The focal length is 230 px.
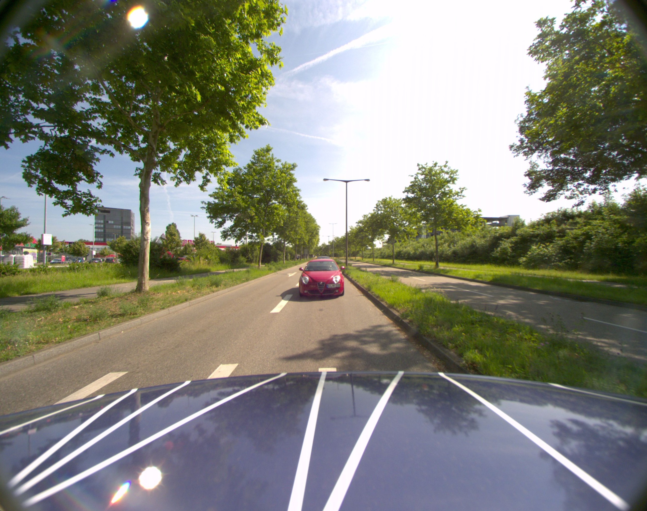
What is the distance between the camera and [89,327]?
5.29 meters

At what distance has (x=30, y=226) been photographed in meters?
25.5

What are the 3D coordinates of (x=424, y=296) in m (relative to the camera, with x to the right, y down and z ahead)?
(3.57, 1.36, 8.09)

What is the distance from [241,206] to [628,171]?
76.4ft

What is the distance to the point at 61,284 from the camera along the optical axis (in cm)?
1150

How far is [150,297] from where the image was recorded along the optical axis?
8.23 m

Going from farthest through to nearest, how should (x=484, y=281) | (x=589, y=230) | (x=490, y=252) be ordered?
1. (x=490, y=252)
2. (x=589, y=230)
3. (x=484, y=281)

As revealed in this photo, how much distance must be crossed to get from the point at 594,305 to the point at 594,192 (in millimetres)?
10821

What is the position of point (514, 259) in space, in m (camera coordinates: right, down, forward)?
(22.39, 0.20, 26.87)

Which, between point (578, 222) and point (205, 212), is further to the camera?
point (578, 222)

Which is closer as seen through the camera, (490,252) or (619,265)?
(619,265)

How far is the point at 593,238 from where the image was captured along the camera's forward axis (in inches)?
781

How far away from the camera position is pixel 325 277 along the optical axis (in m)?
8.48

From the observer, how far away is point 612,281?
13302 millimetres

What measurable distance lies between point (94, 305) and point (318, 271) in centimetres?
779

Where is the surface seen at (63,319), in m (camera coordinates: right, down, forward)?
(-6.89, 1.62, 6.00)

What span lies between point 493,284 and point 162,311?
15659 millimetres

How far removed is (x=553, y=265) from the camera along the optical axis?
72.4ft

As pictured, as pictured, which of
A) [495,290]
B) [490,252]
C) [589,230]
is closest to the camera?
[495,290]

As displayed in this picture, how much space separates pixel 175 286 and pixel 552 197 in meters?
27.4

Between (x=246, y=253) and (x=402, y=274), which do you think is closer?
(x=402, y=274)

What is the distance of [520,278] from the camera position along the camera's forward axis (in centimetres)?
1324

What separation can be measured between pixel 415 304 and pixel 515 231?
3689cm
